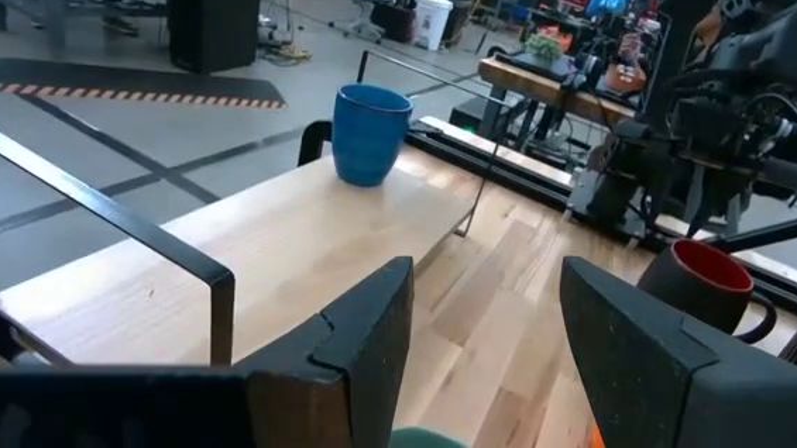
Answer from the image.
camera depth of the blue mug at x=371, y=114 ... 0.489m
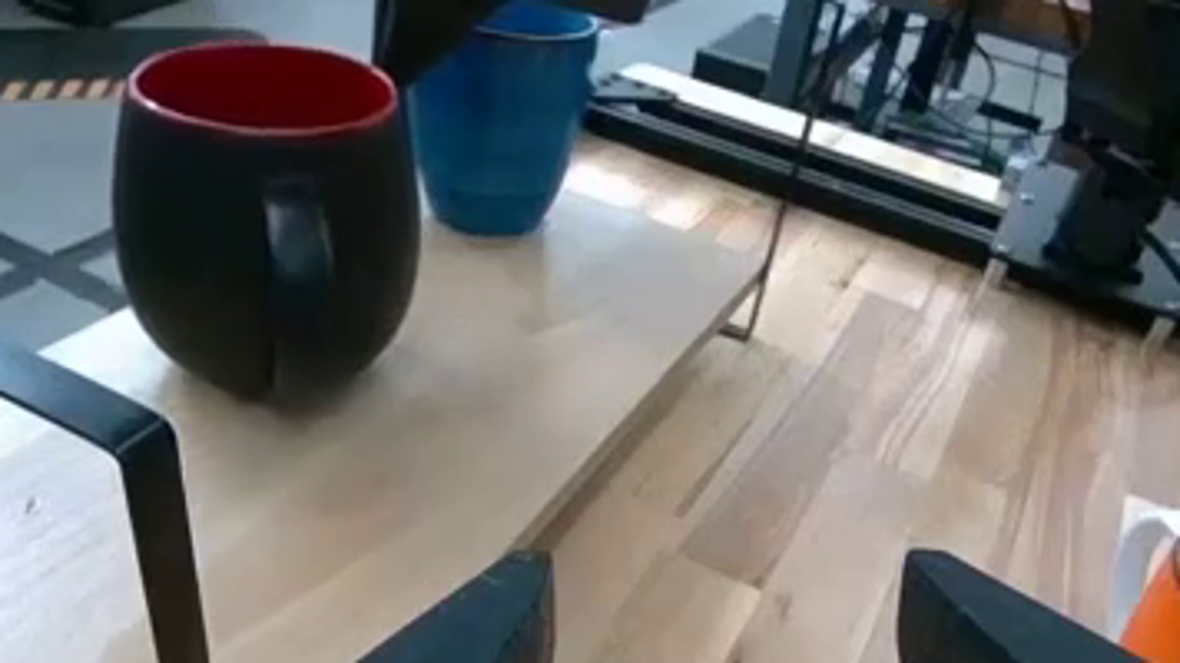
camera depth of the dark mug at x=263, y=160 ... 0.326m
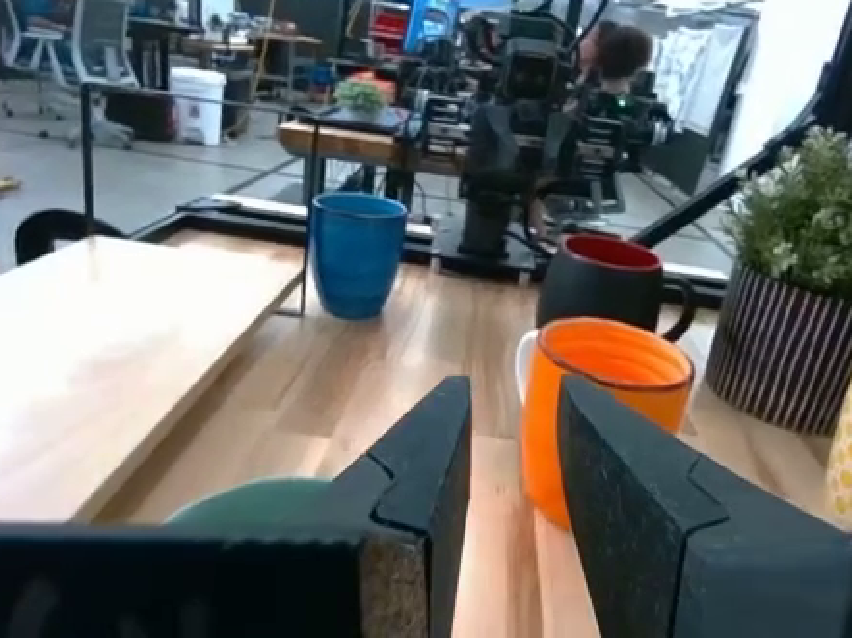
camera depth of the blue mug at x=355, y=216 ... 0.544m
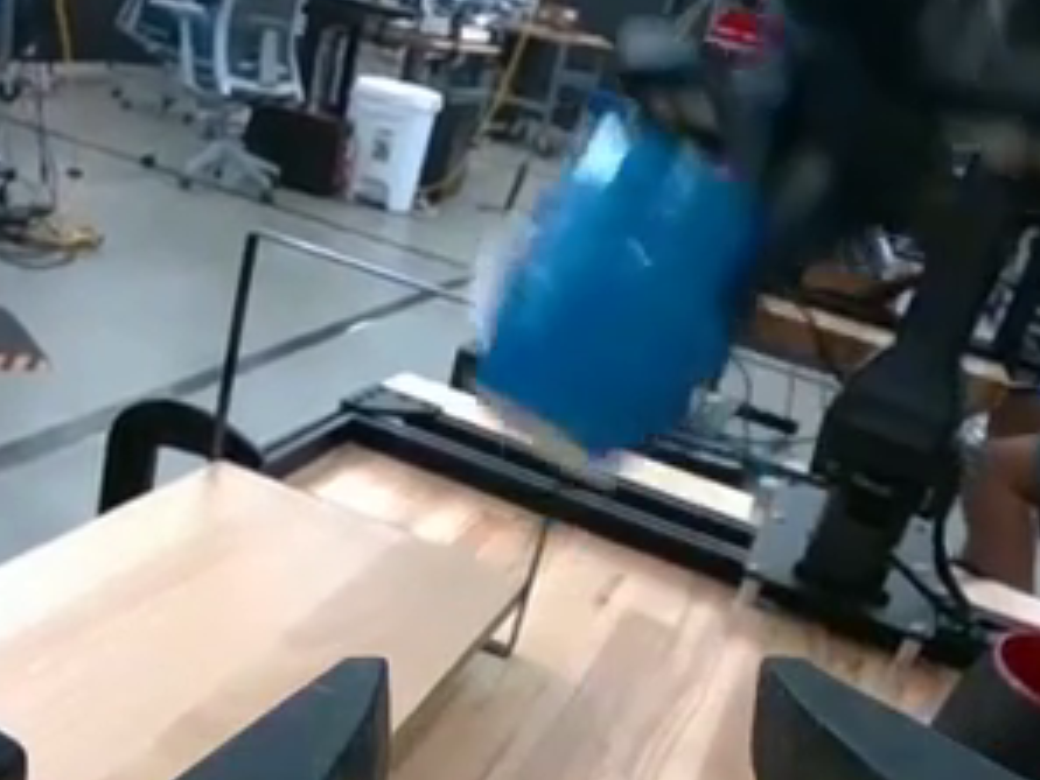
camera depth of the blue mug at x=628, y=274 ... 0.381m
